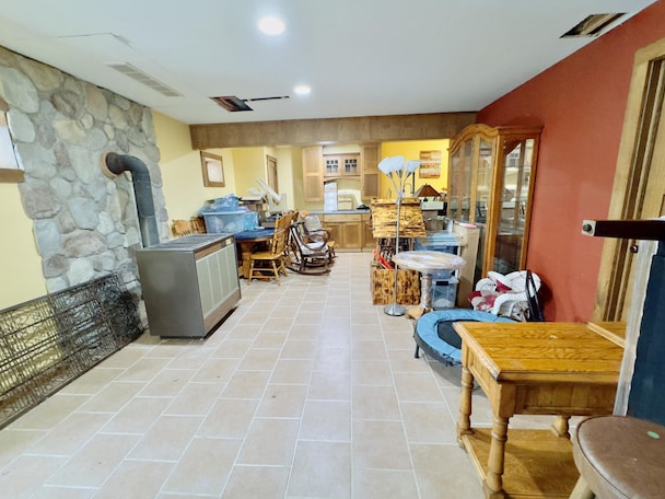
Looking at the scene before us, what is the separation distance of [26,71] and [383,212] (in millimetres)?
3274

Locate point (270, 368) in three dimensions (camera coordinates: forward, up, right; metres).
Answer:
(2.28, -0.94, -0.49)

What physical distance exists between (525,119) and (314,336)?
2956mm

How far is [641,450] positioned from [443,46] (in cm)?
236

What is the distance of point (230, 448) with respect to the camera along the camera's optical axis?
62.0 inches

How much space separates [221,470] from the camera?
145cm

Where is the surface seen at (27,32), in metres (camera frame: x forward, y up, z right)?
(1.74, 1.34, -1.88)

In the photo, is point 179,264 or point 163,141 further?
point 163,141

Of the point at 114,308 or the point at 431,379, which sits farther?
the point at 114,308

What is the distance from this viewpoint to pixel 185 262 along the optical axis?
252cm

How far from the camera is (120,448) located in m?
1.58

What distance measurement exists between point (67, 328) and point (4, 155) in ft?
4.33

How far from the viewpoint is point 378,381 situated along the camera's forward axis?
210 cm

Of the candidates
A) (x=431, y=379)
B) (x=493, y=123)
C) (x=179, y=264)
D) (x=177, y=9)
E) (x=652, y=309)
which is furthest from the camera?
(x=493, y=123)

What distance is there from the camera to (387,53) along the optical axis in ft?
6.99

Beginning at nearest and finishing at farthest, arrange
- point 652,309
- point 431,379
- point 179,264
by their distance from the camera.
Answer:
point 652,309
point 431,379
point 179,264

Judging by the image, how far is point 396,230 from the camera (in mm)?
3255

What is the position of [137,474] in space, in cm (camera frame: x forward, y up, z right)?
(143, -112, -97)

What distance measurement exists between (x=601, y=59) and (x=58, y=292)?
430cm

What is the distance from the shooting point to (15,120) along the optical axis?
1998 millimetres

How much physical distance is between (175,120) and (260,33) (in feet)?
8.83

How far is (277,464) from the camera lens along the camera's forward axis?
1476 millimetres
